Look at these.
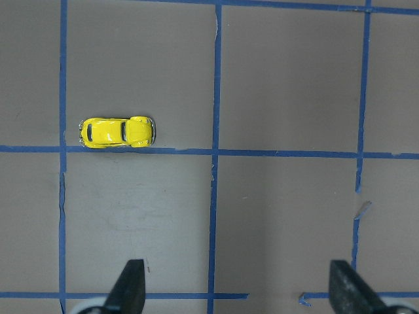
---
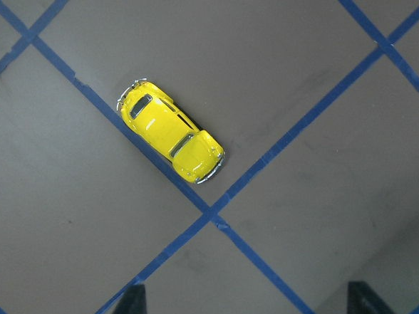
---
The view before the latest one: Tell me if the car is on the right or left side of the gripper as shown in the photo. left
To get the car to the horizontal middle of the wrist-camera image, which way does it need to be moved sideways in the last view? right
